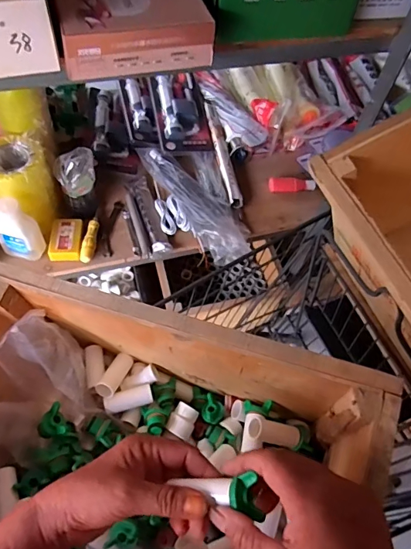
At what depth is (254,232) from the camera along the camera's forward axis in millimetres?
1048

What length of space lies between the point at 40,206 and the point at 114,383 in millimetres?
550

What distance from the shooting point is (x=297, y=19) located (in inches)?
24.08

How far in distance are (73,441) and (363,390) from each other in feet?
1.029

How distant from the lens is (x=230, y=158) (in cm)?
115.7

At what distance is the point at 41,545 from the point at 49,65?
512 millimetres

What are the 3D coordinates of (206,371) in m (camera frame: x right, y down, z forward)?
(0.001, 0.109, 0.490)

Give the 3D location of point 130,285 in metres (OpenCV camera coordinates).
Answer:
(-0.223, 0.033, 1.288)

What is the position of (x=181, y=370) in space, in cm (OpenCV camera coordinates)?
(-2.8, 11.3, 51.2)

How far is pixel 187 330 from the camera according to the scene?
38.7 cm

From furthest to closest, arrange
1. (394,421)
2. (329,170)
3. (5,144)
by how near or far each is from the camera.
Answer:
(5,144), (329,170), (394,421)

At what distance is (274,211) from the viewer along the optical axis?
3.573ft

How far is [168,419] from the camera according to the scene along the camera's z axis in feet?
1.694

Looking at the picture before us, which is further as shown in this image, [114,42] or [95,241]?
[95,241]

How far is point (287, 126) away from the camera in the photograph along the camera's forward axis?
121.7 cm

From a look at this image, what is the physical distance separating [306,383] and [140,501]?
0.172 m

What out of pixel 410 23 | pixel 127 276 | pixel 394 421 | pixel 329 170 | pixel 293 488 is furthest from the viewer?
pixel 127 276

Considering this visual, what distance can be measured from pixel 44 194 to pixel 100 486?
2.452ft

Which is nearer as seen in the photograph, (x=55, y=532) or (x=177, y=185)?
(x=55, y=532)

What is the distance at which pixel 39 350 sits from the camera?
46.9cm

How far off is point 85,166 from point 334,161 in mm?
613

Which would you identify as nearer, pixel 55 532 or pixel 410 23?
pixel 55 532

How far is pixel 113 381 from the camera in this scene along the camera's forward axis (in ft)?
1.691
